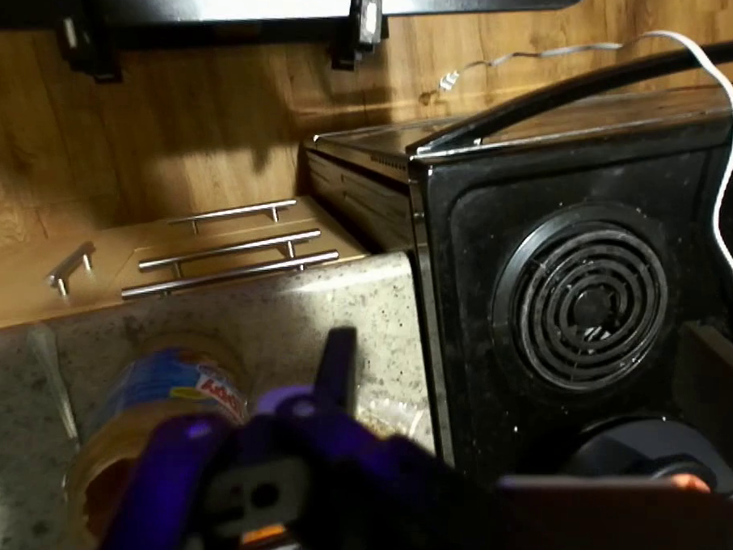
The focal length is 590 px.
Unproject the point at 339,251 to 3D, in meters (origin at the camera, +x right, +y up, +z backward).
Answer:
(-0.028, 0.025, -0.620)

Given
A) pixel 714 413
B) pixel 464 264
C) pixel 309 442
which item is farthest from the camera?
pixel 464 264

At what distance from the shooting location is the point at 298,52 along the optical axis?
1.253 metres

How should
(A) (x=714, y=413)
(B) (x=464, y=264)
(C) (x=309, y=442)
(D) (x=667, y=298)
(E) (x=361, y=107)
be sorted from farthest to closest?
(E) (x=361, y=107)
(D) (x=667, y=298)
(B) (x=464, y=264)
(A) (x=714, y=413)
(C) (x=309, y=442)

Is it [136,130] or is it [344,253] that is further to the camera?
[136,130]

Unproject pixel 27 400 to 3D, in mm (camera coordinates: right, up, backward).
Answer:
(-262, -98, -476)

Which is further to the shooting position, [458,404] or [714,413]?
[458,404]

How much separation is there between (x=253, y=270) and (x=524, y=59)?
1.069m

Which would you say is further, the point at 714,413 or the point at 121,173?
the point at 121,173

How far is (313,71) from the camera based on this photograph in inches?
50.04

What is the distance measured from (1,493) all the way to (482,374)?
405 millimetres

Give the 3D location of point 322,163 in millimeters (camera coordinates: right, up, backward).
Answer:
(-75, 191, -1030)

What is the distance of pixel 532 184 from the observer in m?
0.484

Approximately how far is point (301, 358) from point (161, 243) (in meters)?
0.433

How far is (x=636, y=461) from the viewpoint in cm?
46.7

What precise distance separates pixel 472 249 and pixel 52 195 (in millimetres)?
1022

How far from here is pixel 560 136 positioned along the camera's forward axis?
518mm

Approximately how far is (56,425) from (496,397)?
366 millimetres

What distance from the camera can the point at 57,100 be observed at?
1181 mm

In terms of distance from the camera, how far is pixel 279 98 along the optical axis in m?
1.264

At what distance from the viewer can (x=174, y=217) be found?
1.258 metres

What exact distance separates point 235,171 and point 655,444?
100.7 cm

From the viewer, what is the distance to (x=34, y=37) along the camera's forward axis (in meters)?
1.152
